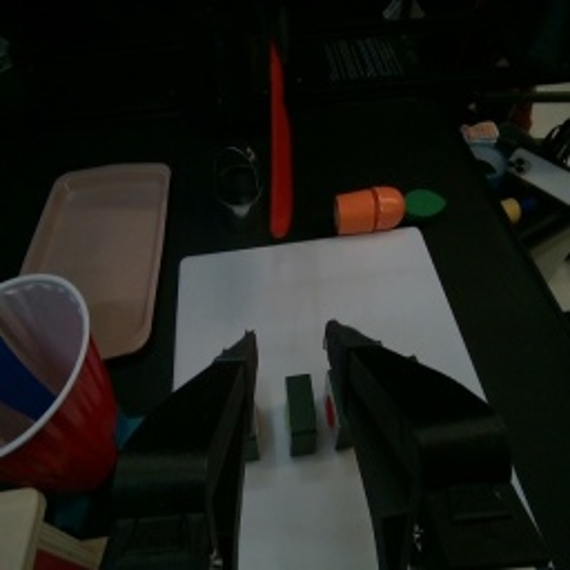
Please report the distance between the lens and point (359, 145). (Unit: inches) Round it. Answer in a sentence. That's 17 inches.
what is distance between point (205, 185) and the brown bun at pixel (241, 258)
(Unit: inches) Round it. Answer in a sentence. I can't tell, because I don't see any brown bun.
